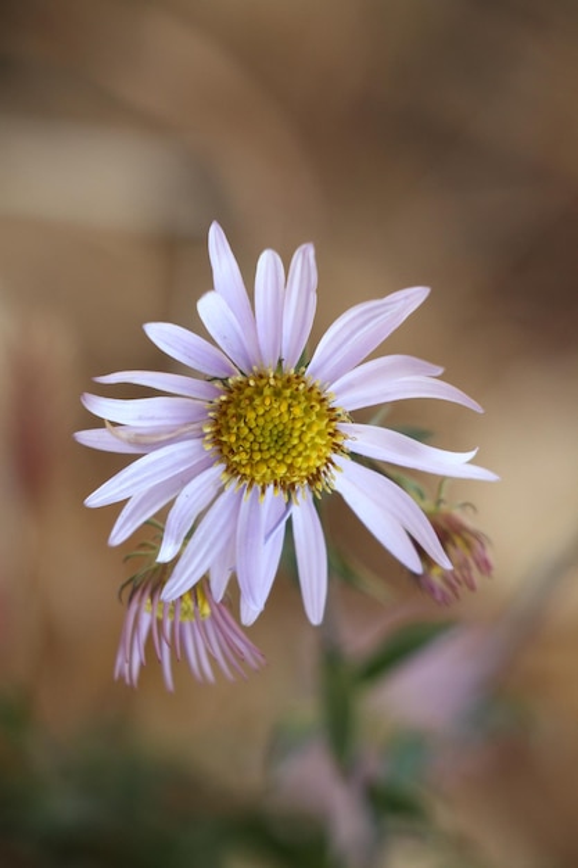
Question: how far away is the white petal at x=412, y=452 from the yellow disc floret at x=276, y=431
Answer: about 1.9 centimeters

Question: If you measured straight from the surface at x=361, y=452 to the surface at x=169, y=558 with a ruler, what would you get?
Answer: about 1.9 centimeters

Question: Camera-to-white petal at x=412, y=452 range?
Answer: about 11.4 centimeters

Question: Please tell me the depth of the surface at x=280, y=279 as seen from the camera.
Answer: about 10.8 centimeters

Question: Where along the depth axis is the yellow disc floret at x=276, y=431, counting from the camera?
Answer: about 13.0 centimeters

